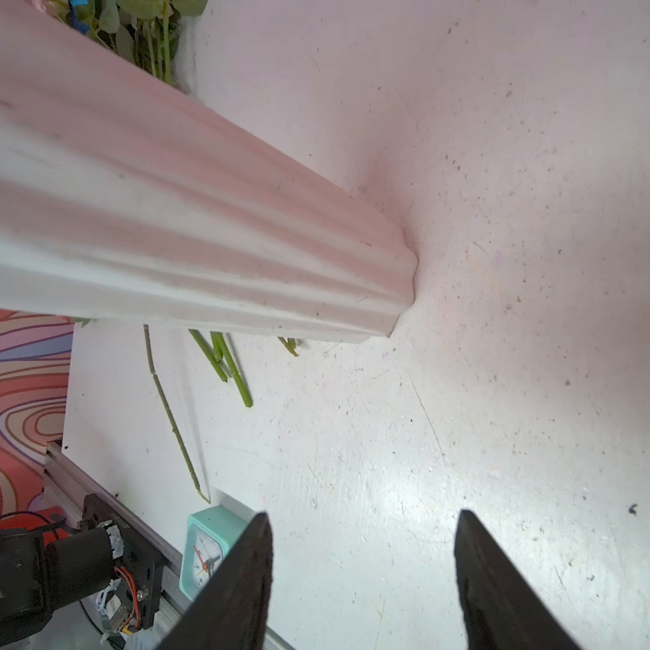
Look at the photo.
Input: Estimate how far the stem located at (162, 402) sits to the left or right of the gripper tips. I need it in centimeters.
Output: left by 20.3
Input: Along the approach axis only, how far from the fingertips to the stem located at (162, 402) in centimeters? Digits only.
Output: 25.4
